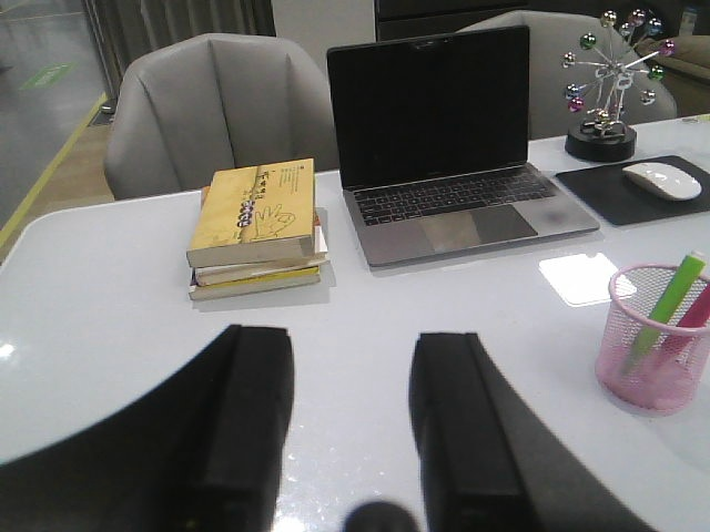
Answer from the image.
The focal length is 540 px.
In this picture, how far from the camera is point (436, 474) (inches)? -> Roughly 3.1 inches from the viewpoint.
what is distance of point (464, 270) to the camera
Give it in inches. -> It's roughly 25.7 inches from the lens.
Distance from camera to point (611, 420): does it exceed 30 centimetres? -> yes
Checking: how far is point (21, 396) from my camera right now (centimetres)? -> 53.5 centimetres or so.
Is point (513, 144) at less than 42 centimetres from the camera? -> no
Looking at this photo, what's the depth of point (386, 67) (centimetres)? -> Point (386, 67) sits about 77.4 centimetres away.
